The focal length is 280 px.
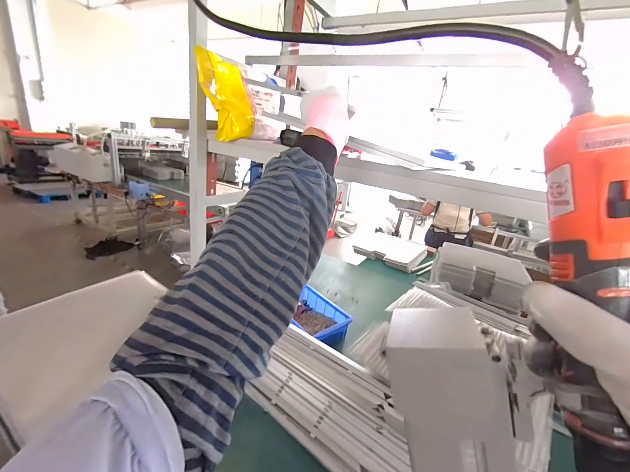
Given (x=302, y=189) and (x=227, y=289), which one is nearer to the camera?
(x=227, y=289)

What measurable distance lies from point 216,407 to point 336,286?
3.314ft

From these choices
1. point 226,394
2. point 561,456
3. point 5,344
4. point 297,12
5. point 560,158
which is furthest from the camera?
point 297,12

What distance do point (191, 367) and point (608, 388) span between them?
0.710 ft

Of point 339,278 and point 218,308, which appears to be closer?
point 218,308

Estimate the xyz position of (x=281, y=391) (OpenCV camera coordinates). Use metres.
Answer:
(-0.076, 0.351, 0.626)

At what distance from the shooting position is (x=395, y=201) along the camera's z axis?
282.5 centimetres

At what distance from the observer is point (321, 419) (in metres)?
0.575

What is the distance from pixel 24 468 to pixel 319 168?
28.0 centimetres

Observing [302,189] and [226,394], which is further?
[302,189]

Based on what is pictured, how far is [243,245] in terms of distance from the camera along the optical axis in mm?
231

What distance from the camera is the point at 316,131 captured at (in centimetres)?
32.8

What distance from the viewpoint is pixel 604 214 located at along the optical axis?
0.430ft

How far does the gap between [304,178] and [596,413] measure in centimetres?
25.7

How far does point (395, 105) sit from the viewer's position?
2304 mm

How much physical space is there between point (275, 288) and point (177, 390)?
9.9 centimetres

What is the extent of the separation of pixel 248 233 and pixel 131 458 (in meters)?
0.156

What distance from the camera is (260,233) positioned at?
0.246 m

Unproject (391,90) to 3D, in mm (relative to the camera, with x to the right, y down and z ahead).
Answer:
(661, -1264, 2410)

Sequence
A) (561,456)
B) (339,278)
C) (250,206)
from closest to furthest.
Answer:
(250,206), (561,456), (339,278)

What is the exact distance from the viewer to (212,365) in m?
0.177

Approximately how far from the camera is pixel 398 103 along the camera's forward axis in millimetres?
2310

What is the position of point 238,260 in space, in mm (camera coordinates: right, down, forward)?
(-62, 20, 225)
